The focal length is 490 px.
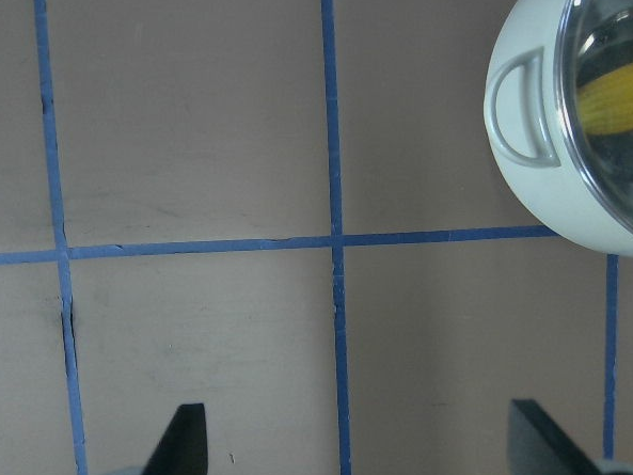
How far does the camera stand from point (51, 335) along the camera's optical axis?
43.6 cm

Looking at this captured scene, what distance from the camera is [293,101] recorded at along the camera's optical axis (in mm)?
416

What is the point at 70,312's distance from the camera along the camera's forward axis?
434 millimetres

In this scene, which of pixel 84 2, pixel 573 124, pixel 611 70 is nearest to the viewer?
pixel 573 124

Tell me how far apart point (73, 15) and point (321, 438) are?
16.62 inches

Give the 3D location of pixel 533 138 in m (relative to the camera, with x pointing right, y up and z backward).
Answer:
(0.138, 0.063, -0.314)

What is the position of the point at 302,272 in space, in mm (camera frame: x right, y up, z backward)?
(-12, -31, -430)

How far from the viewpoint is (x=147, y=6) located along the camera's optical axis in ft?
1.337

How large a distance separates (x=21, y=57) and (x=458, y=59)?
1.202ft

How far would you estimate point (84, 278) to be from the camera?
43.0 cm

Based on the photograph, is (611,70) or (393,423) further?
(393,423)

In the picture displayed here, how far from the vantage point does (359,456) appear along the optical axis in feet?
1.469

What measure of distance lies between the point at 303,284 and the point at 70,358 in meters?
0.217

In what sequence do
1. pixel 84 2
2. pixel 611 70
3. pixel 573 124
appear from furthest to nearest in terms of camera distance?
1. pixel 84 2
2. pixel 611 70
3. pixel 573 124

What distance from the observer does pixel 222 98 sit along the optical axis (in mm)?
415

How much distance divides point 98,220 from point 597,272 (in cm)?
43.5

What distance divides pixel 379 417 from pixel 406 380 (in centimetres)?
4.2

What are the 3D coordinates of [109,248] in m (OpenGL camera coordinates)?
(-0.179, -0.009, -0.428)

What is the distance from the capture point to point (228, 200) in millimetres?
424

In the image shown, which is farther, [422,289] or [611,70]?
[422,289]

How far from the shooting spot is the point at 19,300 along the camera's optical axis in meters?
0.432

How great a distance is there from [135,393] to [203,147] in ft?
0.742
